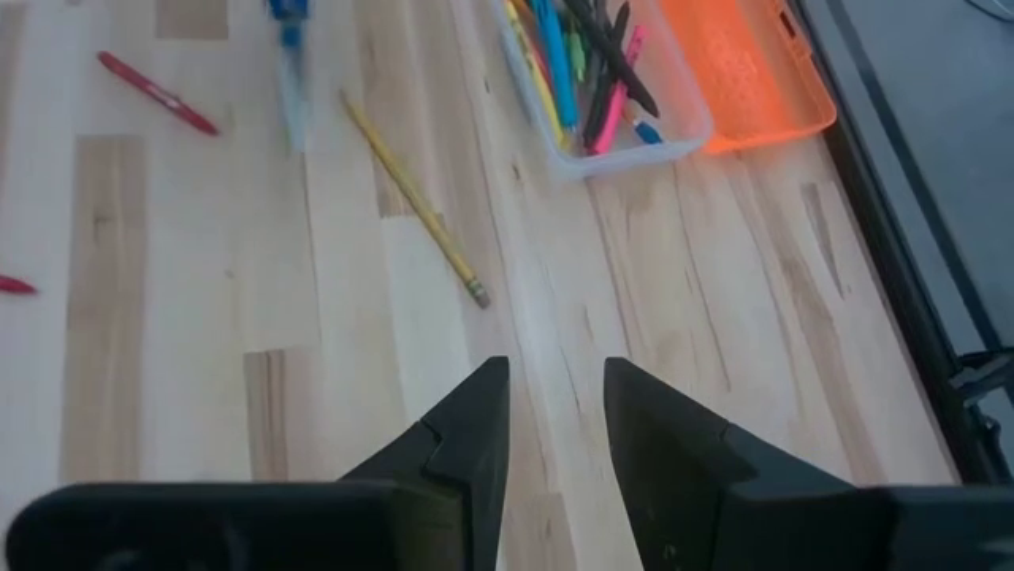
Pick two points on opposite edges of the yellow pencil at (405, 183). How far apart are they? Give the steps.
Actual size ≈ 18.7 cm
Edge pixels: (343, 91), (488, 305)
Size in pixels = √((488 - 343)² + (305 - 91)²) = 258 px
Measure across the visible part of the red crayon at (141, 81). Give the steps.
Actual size ≈ 9.4 cm
Edge pixels: (99, 53), (218, 134)
Size in pixels = √((218 - 99)² + (134 - 53)²) = 144 px
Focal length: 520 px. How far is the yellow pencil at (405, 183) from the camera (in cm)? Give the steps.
Depth = focal length · actual size / size in pixels = 520 · 18.7 / 258 = 37.7 cm
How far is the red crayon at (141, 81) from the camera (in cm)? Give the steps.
Depth = focal length · actual size / size in pixels = 520 · 9.4 / 144 = 33.9 cm
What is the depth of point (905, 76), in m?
1.927
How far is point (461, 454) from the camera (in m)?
0.065
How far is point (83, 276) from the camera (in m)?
0.293
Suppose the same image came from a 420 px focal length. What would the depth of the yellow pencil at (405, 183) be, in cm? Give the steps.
Depth = focal length · actual size / size in pixels = 420 · 18.7 / 258 = 30.4 cm
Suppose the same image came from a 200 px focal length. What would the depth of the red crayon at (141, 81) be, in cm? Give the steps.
Depth = focal length · actual size / size in pixels = 200 · 9.4 / 144 = 13.1 cm
